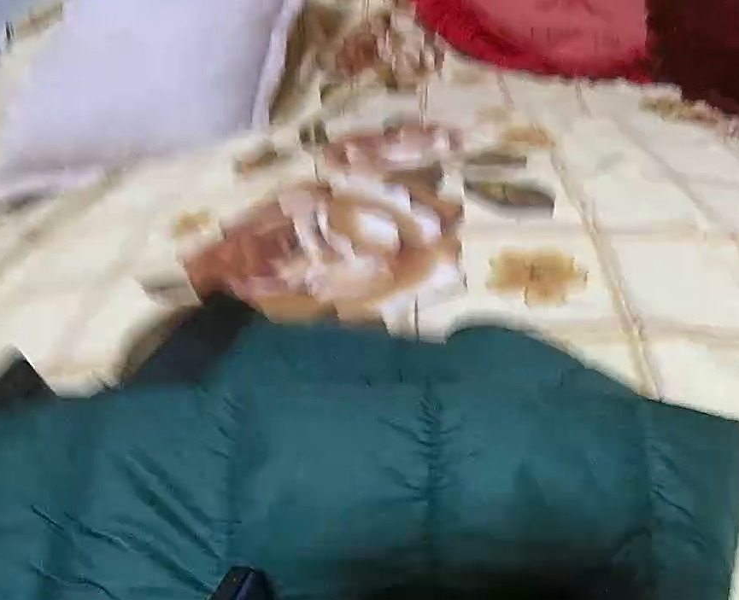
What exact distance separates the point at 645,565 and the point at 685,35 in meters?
0.890

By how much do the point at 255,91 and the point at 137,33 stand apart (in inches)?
7.04

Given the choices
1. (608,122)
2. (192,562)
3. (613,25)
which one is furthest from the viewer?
(613,25)

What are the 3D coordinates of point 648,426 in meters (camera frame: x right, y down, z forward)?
(0.071, 0.029, 0.118)

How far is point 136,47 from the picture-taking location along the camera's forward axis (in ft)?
1.797

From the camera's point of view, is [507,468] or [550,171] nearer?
[507,468]

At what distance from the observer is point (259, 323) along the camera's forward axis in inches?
8.57

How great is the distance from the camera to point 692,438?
4.57 inches

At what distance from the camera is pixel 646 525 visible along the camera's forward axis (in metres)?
0.100

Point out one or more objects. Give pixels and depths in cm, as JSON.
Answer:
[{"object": "jacket", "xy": [150, 500], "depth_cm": 11.7}]

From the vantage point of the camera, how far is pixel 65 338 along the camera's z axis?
0.985ft

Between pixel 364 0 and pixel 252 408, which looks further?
pixel 364 0

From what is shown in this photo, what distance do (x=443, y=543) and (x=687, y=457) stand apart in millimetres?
68

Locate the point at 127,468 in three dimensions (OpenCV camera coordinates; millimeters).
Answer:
(-65, 41, 124)

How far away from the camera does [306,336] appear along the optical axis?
8.17 inches

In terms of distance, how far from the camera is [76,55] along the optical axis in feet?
1.825

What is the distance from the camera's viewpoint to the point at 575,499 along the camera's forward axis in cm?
10.5

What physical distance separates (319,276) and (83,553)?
20.5cm
